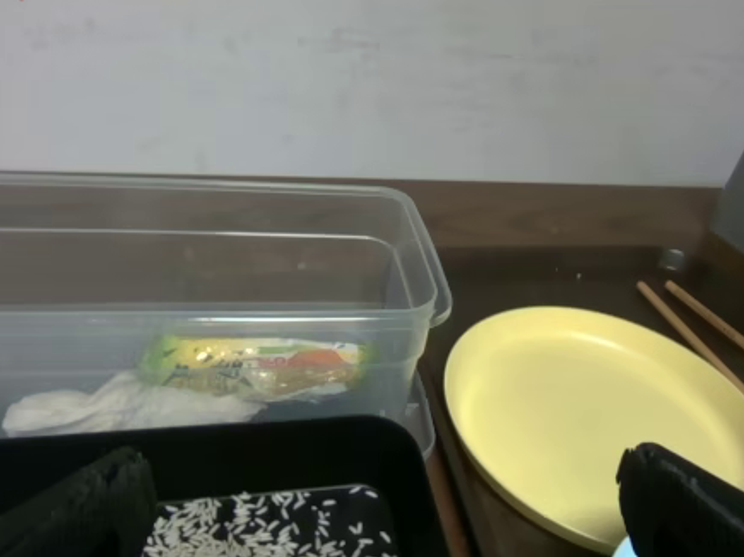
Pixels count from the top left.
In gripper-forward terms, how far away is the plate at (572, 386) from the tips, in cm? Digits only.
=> 21.4
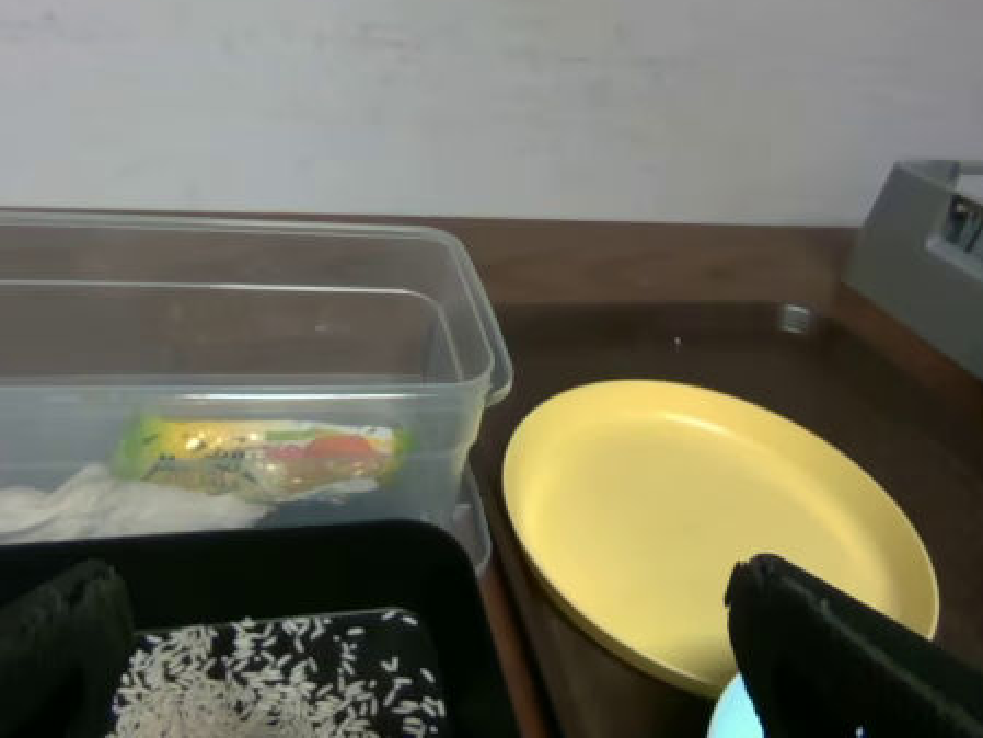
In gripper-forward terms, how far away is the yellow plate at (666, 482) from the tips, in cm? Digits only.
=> 21.4
